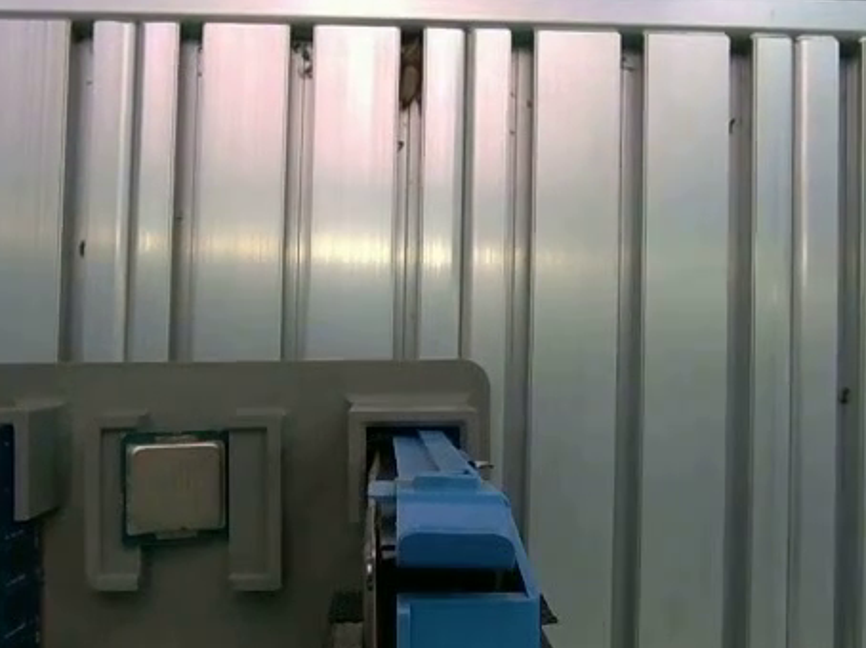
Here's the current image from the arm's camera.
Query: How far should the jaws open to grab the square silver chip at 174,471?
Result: 32 millimeters, roughly.
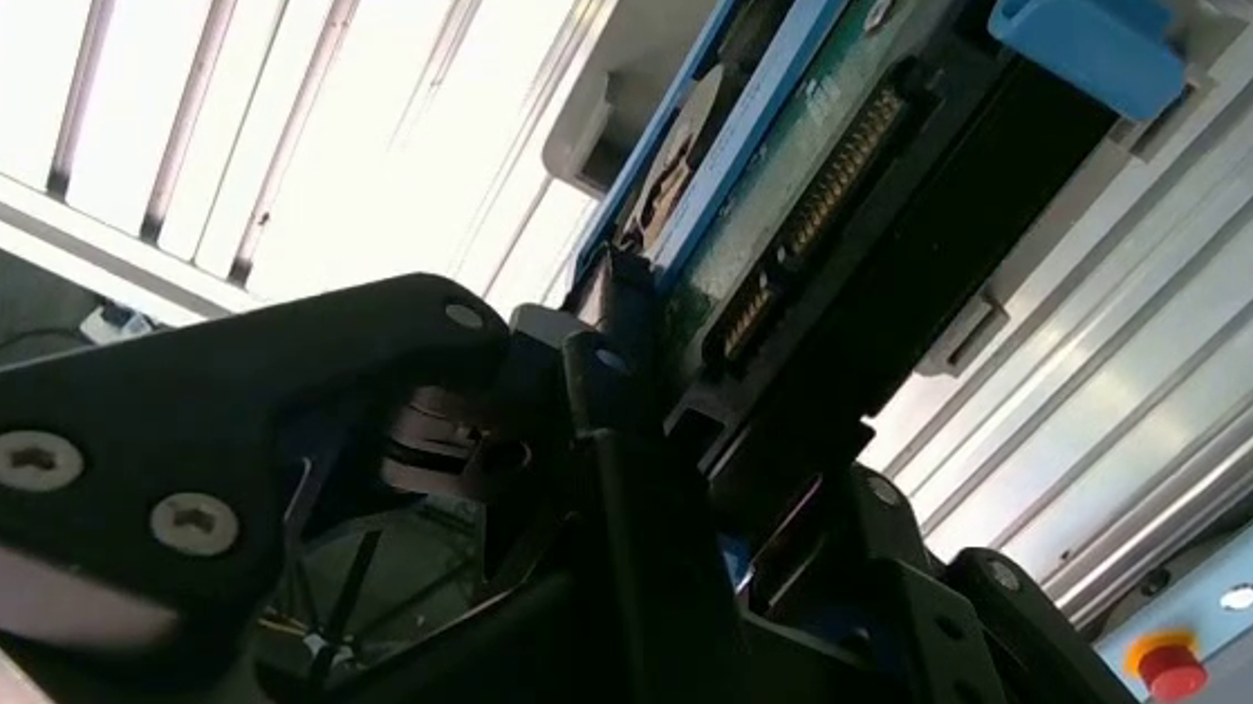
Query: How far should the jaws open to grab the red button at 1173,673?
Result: 27 millimeters, roughly.
